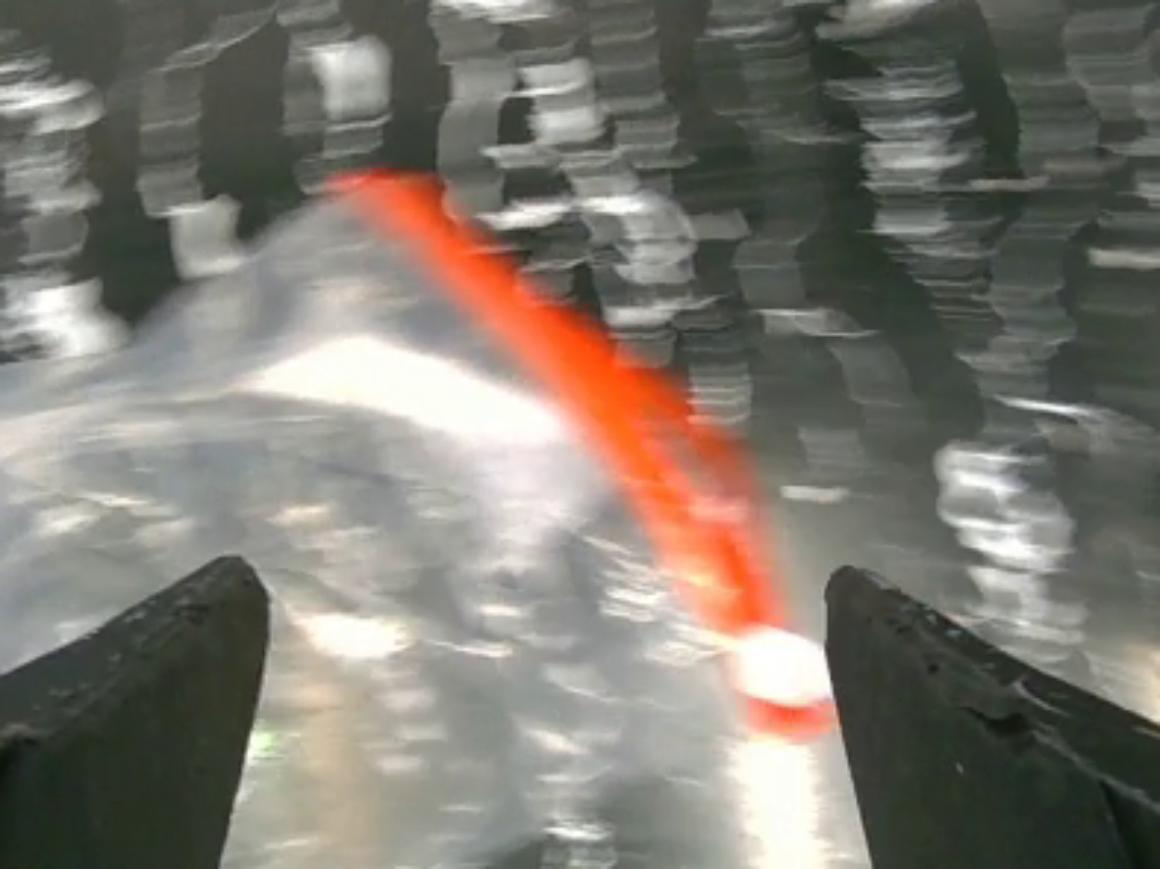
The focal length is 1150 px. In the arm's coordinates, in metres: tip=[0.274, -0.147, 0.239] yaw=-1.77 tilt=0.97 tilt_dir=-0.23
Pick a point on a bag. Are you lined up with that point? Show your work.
Bag: pixel (210, 519)
Where the gripper would land if lowered straight down: (525, 568)
Offset right in the image ~ -0.103 m
Offset up in the image ~ 0.015 m
Image right, in the arm's axes = (cos(yaw), sin(yaw)) = (cos(-1.77), sin(-1.77)) = (-0.198, -0.980)
Image up, in the arm's axes = (-sin(yaw), cos(yaw)) = (0.980, -0.198)
Move = offset right * image right + offset up * image up = -0.103 * (-0.198, -0.980) + 0.015 * (0.980, -0.198) = (0.035, 0.098) m
Target = tip + move = (0.274, -0.147) + (0.035, 0.098) = (0.309, -0.049) m
Distance to move = sqrt(0.035**2 + 0.098**2) = 0.104 m
Lined up (within 0.02 m)? 0.104 >= 0.02, so no
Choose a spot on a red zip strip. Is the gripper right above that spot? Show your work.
Red zip strip: pixel (575, 384)
Where the gripper would land if lowered straight down: (525, 568)
Offset right in the image ~ 0.016 m
Offset up in the image ~ 0.061 m
Image right, in the arm's axes = (cos(yaw), sin(yaw)) = (cos(-1.77), sin(-1.77)) = (-0.198, -0.980)
Image up, in the arm's axes = (-sin(yaw), cos(yaw)) = (0.980, -0.198)
Move = offset right * image right + offset up * image up = 0.016 * (-0.198, -0.980) + 0.061 * (0.980, -0.198) = (0.057, -0.028) m
Target = tip + move = (0.274, -0.147) + (0.057, -0.028) = (0.331, -0.175) m
Distance to move = sqrt(0.057**2 + (-0.028)**2) = 0.064 m
Lined up (within 0.02 m)? 0.064 >= 0.02, so no
